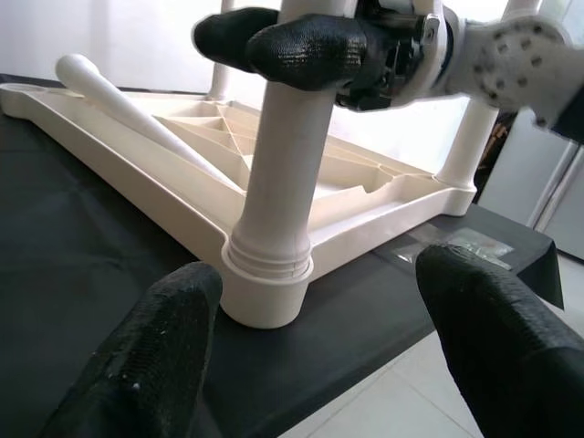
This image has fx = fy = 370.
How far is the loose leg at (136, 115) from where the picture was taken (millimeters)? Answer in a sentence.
The loose leg at (136, 115) appears at a camera distance of 398 millimeters.
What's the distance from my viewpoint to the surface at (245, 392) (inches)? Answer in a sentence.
The surface at (245, 392) lies at roughly 7.2 inches from the camera.
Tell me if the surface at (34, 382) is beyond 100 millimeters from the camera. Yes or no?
yes
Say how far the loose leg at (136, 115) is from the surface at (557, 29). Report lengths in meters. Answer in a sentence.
The estimated distance from the surface at (557, 29) to the loose leg at (136, 115) is 0.371 meters.
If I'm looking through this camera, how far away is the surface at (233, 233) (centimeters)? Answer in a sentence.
Looking through the camera, the surface at (233, 233) is about 21.6 centimeters away.
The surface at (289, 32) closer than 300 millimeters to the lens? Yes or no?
yes
